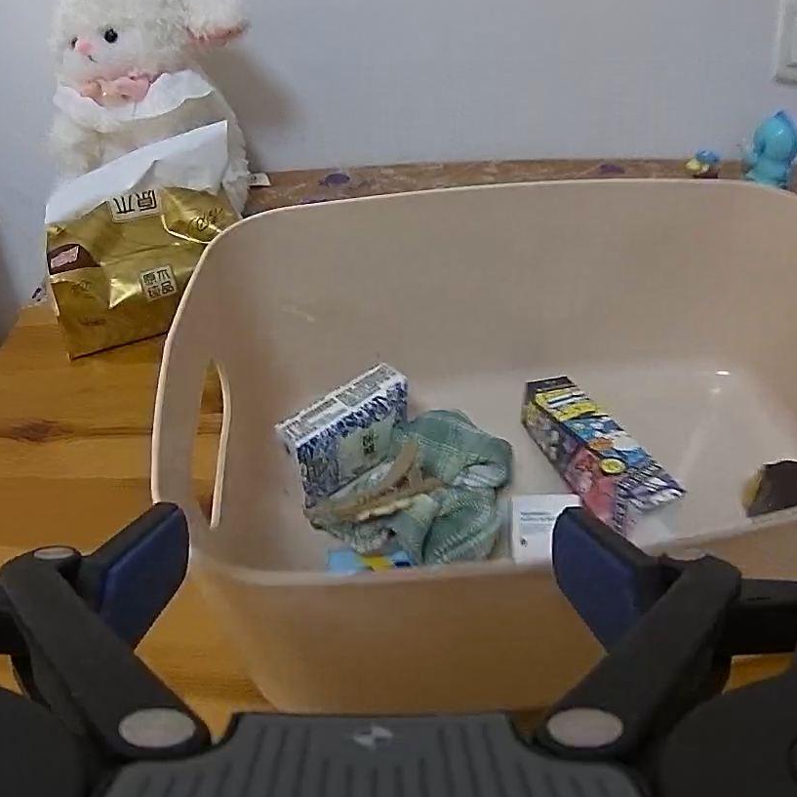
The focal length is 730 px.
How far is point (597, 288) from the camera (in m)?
0.348
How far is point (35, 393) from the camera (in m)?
0.406
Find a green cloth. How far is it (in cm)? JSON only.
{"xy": [451, 487], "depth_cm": 28.7}
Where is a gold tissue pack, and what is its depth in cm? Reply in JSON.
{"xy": [134, 272], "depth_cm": 42.0}
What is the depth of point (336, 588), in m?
0.163
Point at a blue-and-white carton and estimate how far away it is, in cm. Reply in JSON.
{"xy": [348, 433], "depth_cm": 30.9}
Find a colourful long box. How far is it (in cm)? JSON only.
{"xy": [602, 458], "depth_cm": 28.6}
